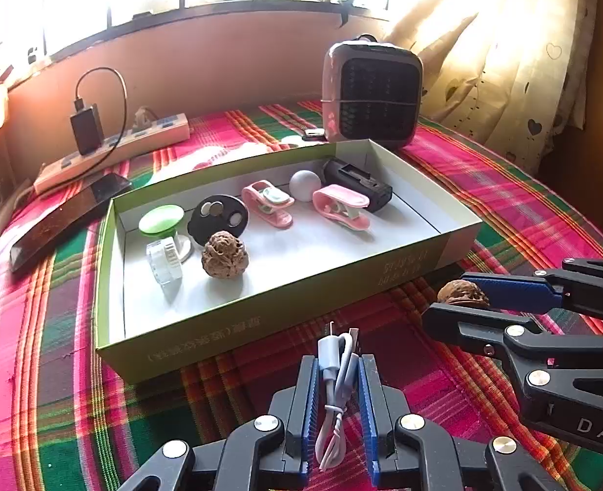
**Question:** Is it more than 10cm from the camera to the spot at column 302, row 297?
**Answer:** Yes

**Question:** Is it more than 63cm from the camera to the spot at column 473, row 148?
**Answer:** No

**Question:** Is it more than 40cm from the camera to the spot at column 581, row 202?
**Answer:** Yes

